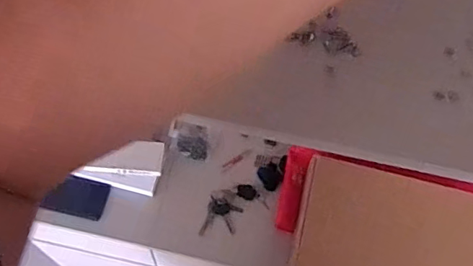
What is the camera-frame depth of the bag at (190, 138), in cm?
102.6
